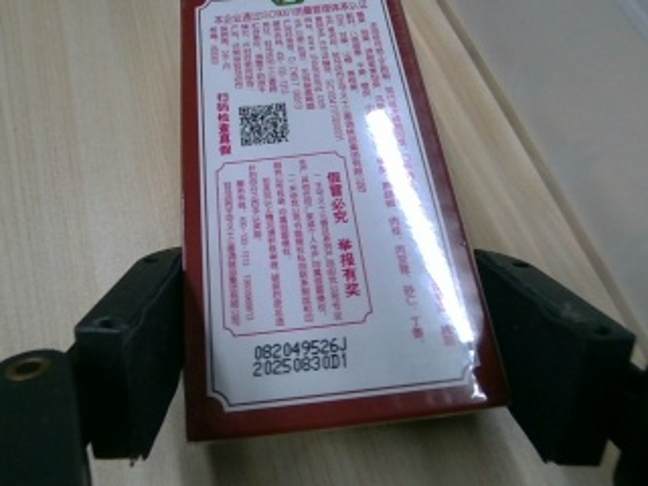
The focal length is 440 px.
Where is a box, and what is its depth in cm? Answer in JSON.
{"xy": [341, 339], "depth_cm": 7.6}
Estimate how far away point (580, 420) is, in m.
0.07
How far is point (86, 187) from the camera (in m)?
0.12
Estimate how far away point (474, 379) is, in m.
0.07
